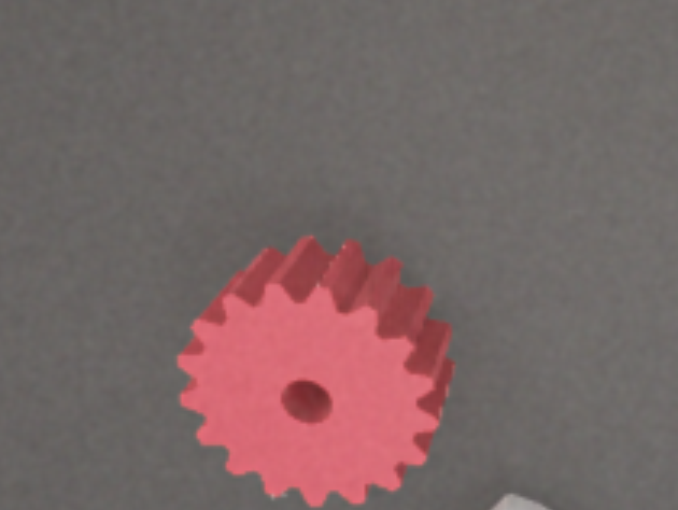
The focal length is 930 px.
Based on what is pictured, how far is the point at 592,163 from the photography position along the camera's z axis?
152 millimetres

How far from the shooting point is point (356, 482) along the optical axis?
0.551 ft

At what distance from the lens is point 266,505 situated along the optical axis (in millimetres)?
202

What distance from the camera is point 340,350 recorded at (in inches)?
6.18

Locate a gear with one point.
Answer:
(327, 346)

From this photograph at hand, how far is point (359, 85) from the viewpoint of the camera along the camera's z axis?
158 millimetres

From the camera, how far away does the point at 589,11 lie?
0.466 ft
